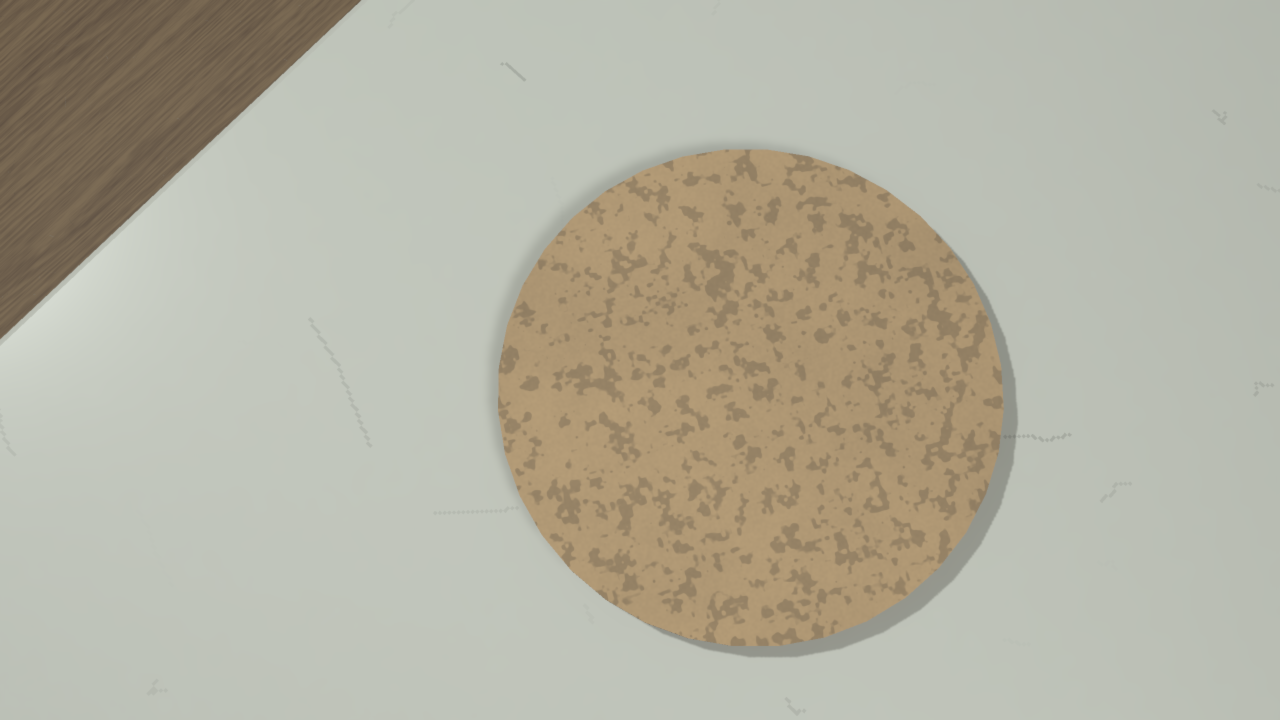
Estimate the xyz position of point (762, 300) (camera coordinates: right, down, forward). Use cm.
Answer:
(2.3, -1.1, 24.9)

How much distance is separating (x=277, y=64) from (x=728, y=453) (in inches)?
43.19

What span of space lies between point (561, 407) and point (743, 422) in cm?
3.4

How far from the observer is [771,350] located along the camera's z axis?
0.247m

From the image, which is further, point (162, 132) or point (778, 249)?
point (162, 132)

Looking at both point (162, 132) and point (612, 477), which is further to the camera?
point (162, 132)

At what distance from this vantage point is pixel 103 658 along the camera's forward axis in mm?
239

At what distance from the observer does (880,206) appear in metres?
0.253

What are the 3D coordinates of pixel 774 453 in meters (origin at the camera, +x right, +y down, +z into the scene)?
(0.025, 0.017, 0.243)

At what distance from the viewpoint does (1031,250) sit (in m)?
0.256

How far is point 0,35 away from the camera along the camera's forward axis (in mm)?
1242

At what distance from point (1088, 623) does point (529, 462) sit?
0.107m

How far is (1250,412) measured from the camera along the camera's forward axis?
0.249m

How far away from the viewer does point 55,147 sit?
1.219 m

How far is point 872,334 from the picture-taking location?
248 millimetres

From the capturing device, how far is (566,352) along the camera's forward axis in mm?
247

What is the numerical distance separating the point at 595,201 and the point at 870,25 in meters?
0.067

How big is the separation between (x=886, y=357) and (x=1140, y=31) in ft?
0.286

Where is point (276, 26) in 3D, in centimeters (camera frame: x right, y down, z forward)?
(-34.4, -31.6, 124.5)

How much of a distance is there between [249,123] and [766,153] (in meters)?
0.102
